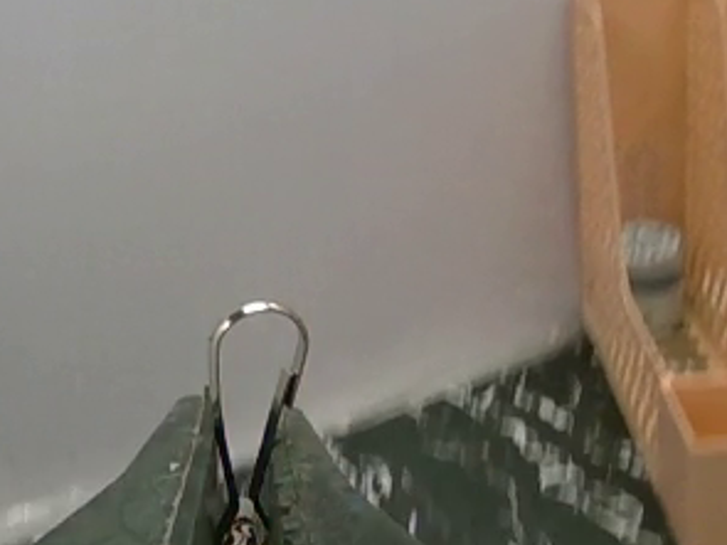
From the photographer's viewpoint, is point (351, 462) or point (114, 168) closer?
point (114, 168)

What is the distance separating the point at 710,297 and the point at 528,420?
0.174m

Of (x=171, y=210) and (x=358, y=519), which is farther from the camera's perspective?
(x=171, y=210)

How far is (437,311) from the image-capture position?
79.0cm

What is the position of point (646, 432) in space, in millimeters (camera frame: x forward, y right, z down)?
(654, 184, 106)

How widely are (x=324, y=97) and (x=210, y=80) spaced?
85 millimetres

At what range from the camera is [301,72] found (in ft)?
2.224

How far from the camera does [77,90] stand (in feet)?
2.020

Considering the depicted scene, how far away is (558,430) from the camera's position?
71.2 centimetres

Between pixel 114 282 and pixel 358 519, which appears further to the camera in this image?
pixel 114 282

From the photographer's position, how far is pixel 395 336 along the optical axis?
778mm

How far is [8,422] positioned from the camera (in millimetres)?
661

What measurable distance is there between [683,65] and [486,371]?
0.274 metres

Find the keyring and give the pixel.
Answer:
(257, 348)

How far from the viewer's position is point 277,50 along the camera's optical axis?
666mm

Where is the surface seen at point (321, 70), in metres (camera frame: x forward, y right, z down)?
(0.684, -0.031, -0.141)

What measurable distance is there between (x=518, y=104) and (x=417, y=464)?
28.4cm

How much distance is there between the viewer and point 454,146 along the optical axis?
0.749 m
